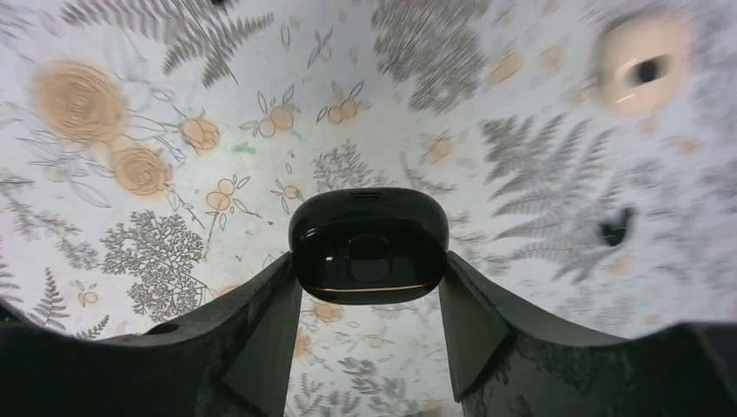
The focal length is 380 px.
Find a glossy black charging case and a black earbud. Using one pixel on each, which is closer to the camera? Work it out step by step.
Glossy black charging case: pixel (367, 232), depth ≈ 12.1 cm
Black earbud: pixel (615, 229), depth ≈ 27.0 cm
Comparison: 12.1 < 27.0
Answer: glossy black charging case
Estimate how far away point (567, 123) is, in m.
0.235
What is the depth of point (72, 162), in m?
0.197
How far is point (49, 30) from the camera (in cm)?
17.3
